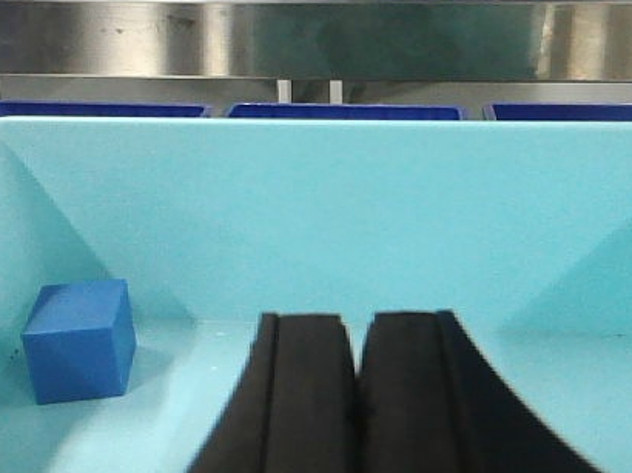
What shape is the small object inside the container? A cube
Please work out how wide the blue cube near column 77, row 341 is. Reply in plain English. 4.6 cm wide.
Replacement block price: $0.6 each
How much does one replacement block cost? $0.6
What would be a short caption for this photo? Gripper facing a block in a bin
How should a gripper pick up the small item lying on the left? Grasp it by two opposite sides
